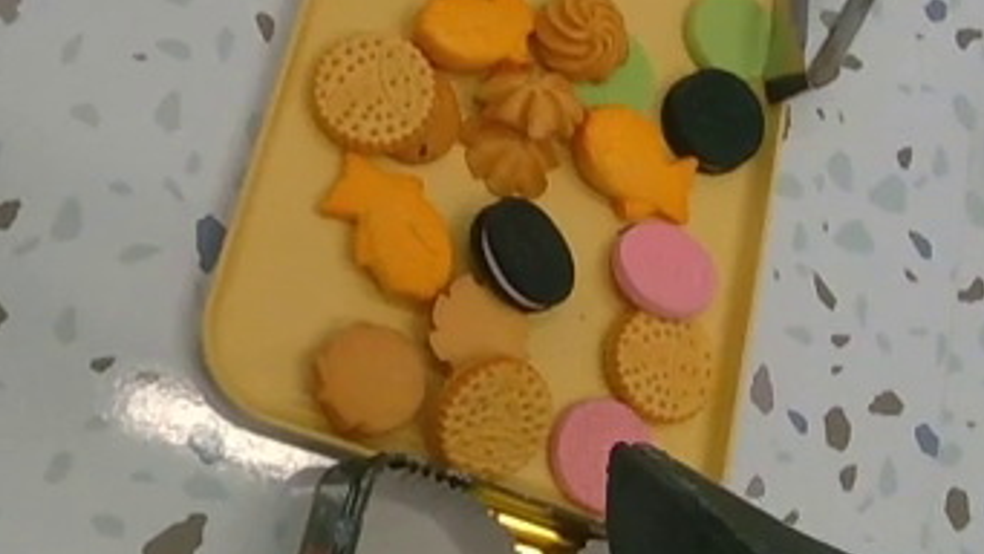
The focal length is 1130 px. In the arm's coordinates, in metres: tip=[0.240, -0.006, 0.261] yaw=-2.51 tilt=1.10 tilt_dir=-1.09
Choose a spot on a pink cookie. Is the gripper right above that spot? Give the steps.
Pink cookie: at (662, 266)
Going straight down, the gripper lands at: (90, 514)
Gap right in the image ~ 0.222 m
Gap up in the image ~ 0.100 m
Image right, in the arm's axes = (cos(yaw), sin(yaw)) = (cos(-2.51), sin(-2.51)) = (-0.807, -0.590)
Image up, in the arm's axes = (-sin(yaw), cos(yaw)) = (0.590, -0.807)
Move = gap right * image right + gap up * image up = 0.222 * (-0.807, -0.590) + 0.100 * (0.590, -0.807) = (-0.120, -0.212) m
Goal = tip + move = (0.240, -0.006) + (-0.120, -0.212) = (0.120, -0.218) m
Length of the move = sqrt((-0.120)**2 + (-0.212)**2) = 0.244 m
Lined up (within 0.02 m)? 0.244 >= 0.02, so no
